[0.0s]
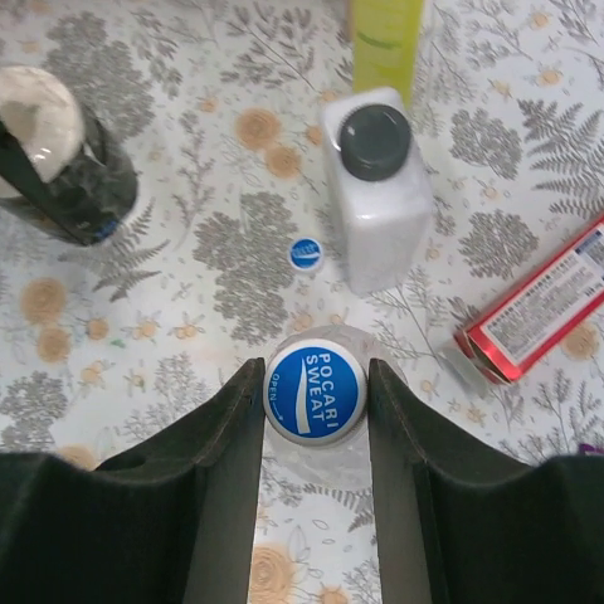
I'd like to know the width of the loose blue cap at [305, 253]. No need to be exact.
roughly 27mm

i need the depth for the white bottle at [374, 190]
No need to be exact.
Approximately 245mm.

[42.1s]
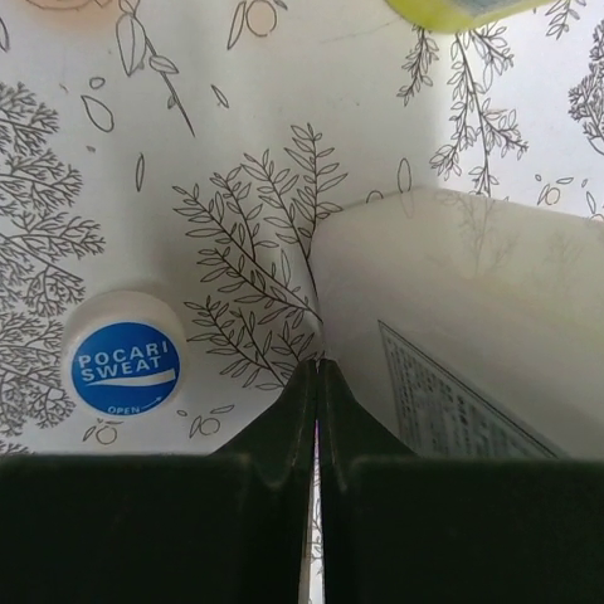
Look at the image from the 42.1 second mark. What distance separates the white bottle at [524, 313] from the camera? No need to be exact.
Roughly 75mm from the viewpoint.

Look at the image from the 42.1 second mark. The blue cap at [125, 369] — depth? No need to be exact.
The camera is 116mm from the blue cap at [125, 369].

